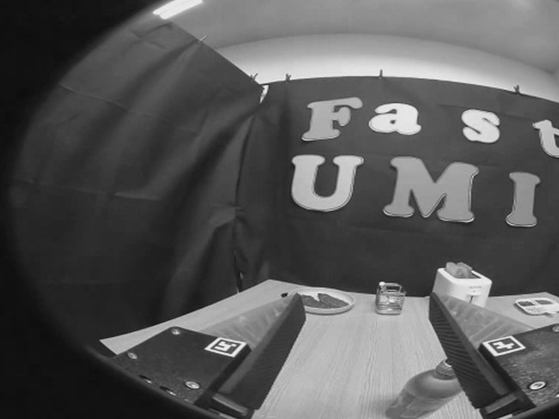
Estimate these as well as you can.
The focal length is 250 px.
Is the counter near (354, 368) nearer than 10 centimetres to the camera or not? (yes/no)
No.
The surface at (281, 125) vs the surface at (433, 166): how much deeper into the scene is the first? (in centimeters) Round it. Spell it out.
Thirty-seven centimetres.
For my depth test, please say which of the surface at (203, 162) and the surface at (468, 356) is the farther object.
The surface at (203, 162).
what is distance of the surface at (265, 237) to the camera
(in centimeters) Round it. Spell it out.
One hundred eighteen centimetres.
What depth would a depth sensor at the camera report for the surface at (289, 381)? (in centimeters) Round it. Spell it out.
Thirty-two centimetres.
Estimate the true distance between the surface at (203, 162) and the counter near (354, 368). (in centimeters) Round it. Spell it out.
One hundred four centimetres.
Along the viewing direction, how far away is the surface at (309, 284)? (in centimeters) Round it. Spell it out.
One hundred five centimetres.
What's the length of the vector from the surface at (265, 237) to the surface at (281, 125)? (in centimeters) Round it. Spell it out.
Sixty-four centimetres.
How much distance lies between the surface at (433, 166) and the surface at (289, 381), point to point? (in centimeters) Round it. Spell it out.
Ninety-six centimetres.
